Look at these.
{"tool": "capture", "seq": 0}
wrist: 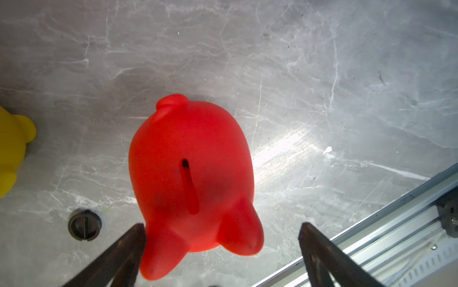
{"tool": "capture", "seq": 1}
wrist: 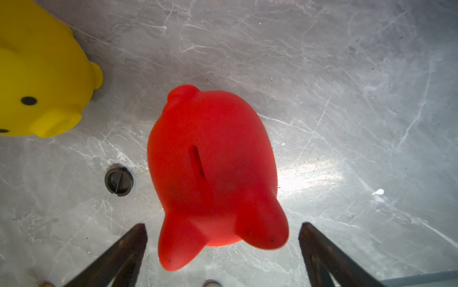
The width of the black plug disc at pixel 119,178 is 3.6 cm.
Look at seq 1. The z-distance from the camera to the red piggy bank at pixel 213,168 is 9.5 cm.
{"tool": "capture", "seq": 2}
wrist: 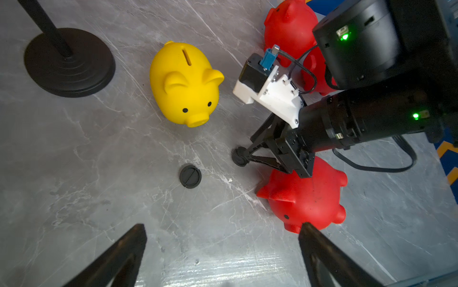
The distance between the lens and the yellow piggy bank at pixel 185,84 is 20.1 cm.
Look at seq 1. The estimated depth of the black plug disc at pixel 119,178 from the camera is 20.2 cm.
